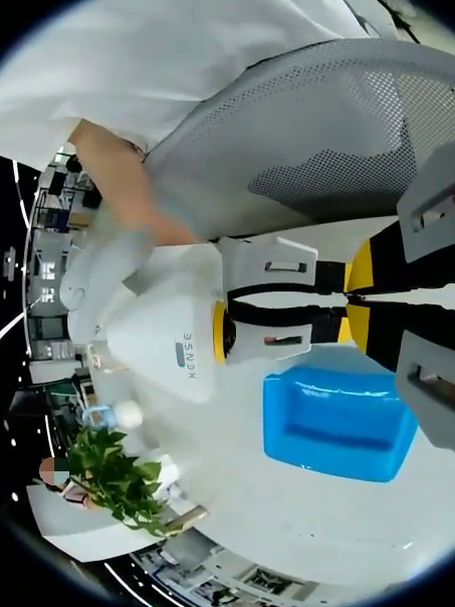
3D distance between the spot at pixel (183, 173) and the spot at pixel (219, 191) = 58 mm
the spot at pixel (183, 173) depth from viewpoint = 237 mm
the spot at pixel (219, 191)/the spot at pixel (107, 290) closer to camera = The spot at pixel (107, 290)
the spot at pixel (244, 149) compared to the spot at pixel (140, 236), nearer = The spot at pixel (140, 236)
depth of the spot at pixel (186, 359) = 74 mm
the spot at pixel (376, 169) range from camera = 157 mm
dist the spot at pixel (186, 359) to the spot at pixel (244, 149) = 240 mm
